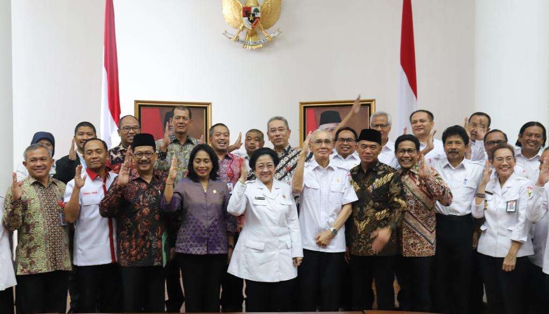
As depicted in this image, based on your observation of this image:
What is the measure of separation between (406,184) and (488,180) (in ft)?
2.08

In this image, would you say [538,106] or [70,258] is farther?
[538,106]

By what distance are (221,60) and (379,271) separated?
4.53 meters

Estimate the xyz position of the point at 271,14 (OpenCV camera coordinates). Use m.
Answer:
(-0.04, -2.10, 6.84)

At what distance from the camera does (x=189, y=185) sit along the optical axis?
349 cm

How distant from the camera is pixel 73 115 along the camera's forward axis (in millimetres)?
6707

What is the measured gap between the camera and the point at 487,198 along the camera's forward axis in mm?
3619

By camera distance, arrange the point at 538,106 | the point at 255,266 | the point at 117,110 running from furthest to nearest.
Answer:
the point at 117,110 → the point at 538,106 → the point at 255,266

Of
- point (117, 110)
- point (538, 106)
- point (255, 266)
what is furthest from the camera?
point (117, 110)

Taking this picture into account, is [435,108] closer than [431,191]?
No

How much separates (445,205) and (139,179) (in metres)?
2.32

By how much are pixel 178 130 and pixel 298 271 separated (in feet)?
5.49

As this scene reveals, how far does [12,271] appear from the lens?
3.29m

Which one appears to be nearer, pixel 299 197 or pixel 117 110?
pixel 299 197

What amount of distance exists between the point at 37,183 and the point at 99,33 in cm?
411

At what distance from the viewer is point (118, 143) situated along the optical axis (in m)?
6.56

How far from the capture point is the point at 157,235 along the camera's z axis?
345 cm

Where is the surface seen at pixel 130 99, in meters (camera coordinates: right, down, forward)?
(-2.15, -0.86, 6.95)

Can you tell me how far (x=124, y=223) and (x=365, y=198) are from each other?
181 cm

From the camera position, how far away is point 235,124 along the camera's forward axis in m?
7.04

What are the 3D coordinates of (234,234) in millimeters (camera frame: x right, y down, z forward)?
(-317, 606, 3635)

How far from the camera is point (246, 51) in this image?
7.07 meters

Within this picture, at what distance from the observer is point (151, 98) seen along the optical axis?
6973mm
